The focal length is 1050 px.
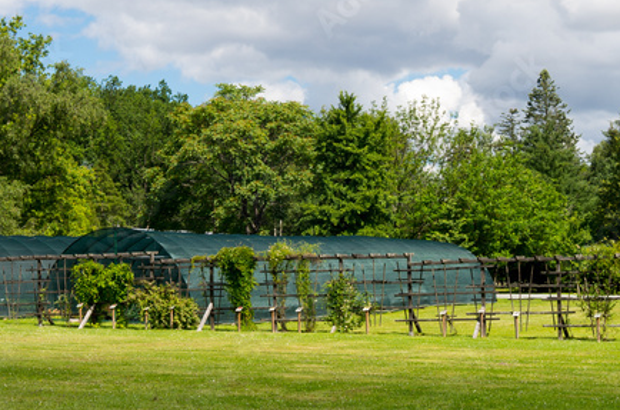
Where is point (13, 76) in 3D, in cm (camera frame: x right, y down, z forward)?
(-1770, -768, 6236)

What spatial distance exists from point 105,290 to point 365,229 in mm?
26784

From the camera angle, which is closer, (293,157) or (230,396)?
(230,396)

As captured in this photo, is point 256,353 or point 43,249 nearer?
point 256,353

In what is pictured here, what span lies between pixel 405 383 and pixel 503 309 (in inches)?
1109

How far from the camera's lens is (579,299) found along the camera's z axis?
30.2m

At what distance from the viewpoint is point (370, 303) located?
34365 mm

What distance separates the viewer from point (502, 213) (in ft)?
182

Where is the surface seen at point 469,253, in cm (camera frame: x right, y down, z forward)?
(791, 241, 5231)

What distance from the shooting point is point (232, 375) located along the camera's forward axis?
19.7m

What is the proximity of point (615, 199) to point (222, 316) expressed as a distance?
44492 mm

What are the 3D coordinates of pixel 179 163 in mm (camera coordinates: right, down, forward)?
(-8237, -2614, 66013)

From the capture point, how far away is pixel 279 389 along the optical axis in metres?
17.5

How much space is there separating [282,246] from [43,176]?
3333cm

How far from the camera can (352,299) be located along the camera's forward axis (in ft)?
108

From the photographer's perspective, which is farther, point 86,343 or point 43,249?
point 43,249

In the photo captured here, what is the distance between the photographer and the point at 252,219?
215 feet

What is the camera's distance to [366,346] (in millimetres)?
26523

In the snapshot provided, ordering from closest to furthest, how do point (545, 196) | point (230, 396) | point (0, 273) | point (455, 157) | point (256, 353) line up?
point (230, 396), point (256, 353), point (0, 273), point (545, 196), point (455, 157)

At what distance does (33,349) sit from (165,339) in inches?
173

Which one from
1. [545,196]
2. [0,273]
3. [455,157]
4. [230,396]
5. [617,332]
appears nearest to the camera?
[230,396]

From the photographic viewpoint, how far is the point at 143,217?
70.8 metres

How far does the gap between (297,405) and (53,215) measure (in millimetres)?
51351
